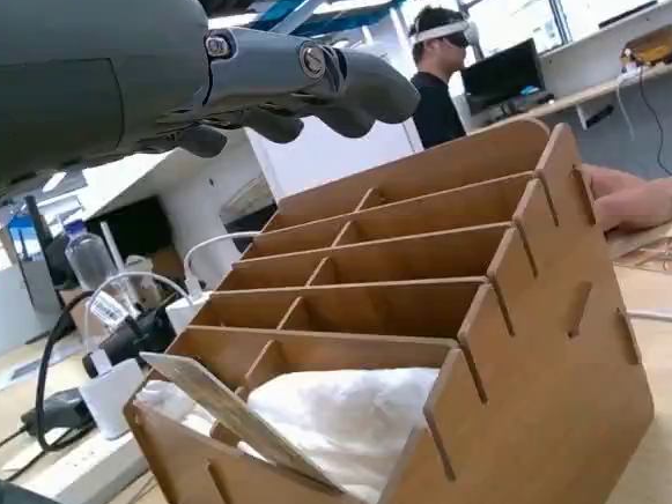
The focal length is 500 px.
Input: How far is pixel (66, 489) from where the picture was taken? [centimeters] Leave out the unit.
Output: 29.7
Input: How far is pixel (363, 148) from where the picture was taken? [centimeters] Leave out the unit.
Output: 48.7
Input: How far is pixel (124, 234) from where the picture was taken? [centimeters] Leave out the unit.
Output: 94.0
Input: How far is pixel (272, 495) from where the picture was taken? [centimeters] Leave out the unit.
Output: 16.5
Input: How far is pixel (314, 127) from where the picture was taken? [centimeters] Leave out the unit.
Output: 45.2
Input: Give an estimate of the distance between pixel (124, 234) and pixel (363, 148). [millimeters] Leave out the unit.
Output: 633
